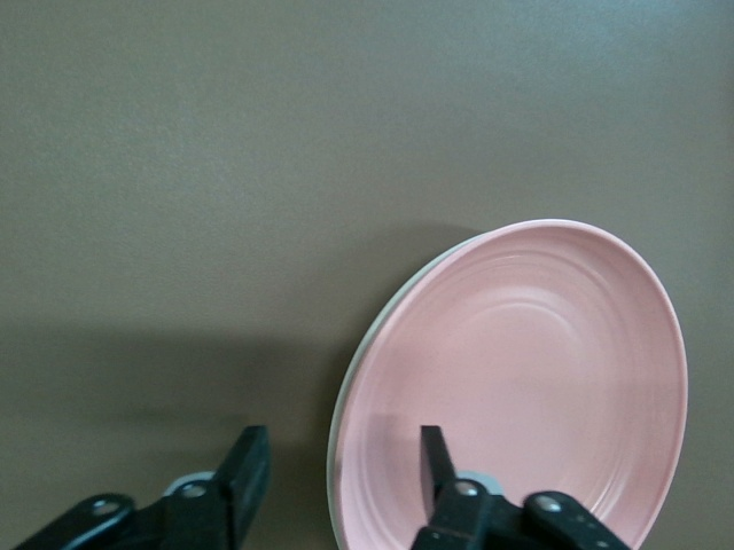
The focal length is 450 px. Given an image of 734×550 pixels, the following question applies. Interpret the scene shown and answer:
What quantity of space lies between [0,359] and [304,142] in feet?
0.44

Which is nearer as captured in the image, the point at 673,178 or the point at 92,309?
the point at 92,309

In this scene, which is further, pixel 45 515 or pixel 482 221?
pixel 482 221

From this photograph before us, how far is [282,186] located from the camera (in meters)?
0.18

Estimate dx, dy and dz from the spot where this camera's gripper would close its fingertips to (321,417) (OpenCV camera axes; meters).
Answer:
(-0.011, -0.002, 0.029)

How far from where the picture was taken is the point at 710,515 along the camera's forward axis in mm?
292

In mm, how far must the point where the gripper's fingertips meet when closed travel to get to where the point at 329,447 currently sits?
18

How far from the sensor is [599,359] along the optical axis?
23.2cm

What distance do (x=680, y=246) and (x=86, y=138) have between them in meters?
0.32

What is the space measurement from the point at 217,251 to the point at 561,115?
0.19 metres

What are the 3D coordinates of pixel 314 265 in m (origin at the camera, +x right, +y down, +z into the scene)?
(-0.024, -0.006, 0.189)

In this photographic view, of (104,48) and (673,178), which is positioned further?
(673,178)

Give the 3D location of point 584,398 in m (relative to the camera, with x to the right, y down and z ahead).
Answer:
(0.112, 0.062, 0.232)

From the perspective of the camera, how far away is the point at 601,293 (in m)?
0.22

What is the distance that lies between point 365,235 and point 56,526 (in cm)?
14.1

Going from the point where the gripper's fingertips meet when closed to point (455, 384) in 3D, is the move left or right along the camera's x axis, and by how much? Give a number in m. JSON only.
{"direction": "right", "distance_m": 0.050}

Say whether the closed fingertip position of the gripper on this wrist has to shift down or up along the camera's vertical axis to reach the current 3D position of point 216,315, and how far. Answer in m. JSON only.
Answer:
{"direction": "up", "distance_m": 0.048}

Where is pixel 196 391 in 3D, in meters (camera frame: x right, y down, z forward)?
(-0.068, 0.044, 0.174)

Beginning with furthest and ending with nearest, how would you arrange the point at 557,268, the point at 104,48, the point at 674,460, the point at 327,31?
the point at 674,460
the point at 557,268
the point at 327,31
the point at 104,48

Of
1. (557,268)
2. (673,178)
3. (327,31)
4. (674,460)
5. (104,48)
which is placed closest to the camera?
(104,48)

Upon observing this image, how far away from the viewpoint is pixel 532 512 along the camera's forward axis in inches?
4.04

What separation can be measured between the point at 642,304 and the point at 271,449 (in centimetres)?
19.4

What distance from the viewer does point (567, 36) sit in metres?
0.23

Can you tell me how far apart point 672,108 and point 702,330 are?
0.460ft

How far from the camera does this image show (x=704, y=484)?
0.947ft

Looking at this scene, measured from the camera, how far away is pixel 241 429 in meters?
0.18

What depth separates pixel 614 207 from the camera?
0.25m
